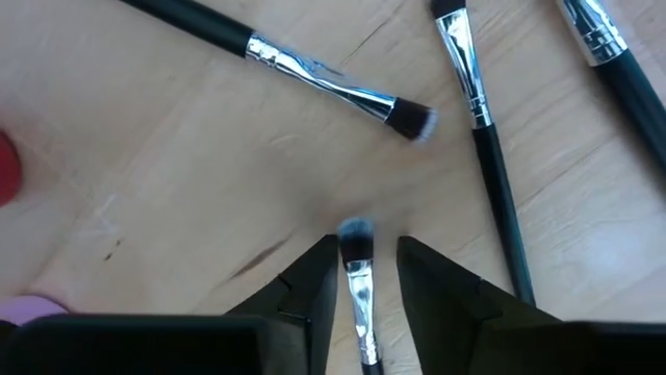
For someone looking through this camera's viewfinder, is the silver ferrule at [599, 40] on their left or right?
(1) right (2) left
(1) right
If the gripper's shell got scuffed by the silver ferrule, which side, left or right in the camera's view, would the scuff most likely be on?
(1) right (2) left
(1) right
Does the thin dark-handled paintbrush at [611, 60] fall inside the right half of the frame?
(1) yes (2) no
(1) yes
